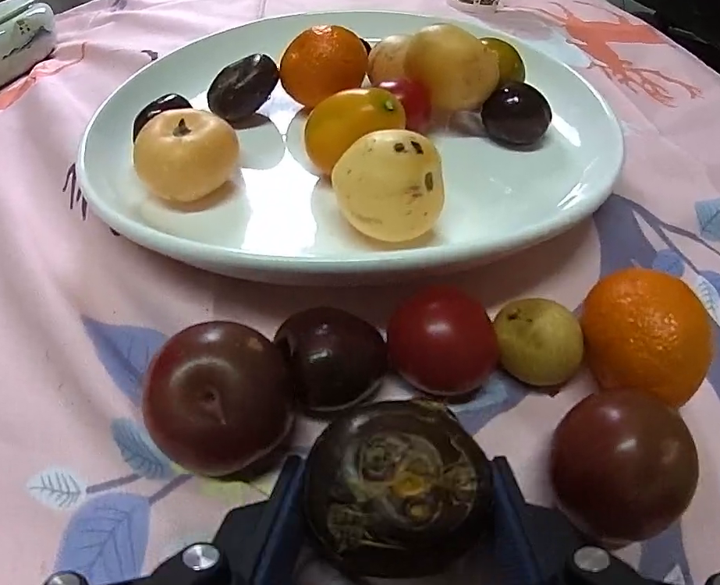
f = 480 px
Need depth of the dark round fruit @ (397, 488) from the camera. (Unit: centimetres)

About 9.5 cm

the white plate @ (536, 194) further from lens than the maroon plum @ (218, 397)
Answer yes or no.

Yes

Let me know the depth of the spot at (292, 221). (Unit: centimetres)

About 18.5 cm

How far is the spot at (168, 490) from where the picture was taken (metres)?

About 0.118 m

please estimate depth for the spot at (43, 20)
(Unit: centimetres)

About 38.9 cm

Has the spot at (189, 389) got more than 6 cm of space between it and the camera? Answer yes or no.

Yes

